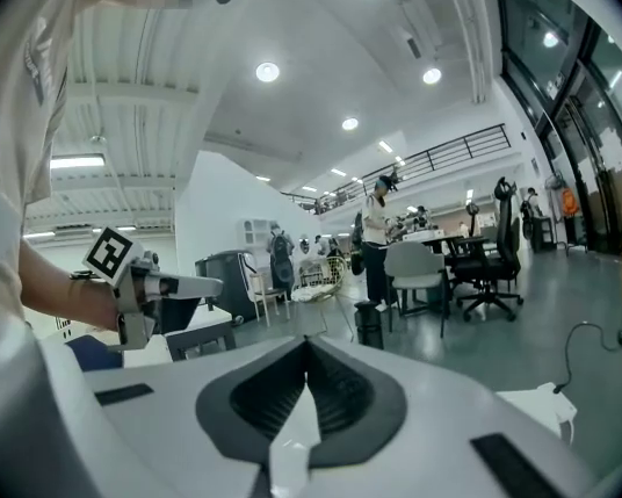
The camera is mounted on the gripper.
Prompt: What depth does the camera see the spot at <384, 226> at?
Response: 181 cm

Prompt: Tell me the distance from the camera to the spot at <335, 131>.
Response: 561 cm

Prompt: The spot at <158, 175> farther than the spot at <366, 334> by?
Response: 209 cm

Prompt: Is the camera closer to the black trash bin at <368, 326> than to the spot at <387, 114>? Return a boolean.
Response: true

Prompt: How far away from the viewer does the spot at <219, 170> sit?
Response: 348 cm

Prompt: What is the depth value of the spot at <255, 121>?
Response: 477 cm

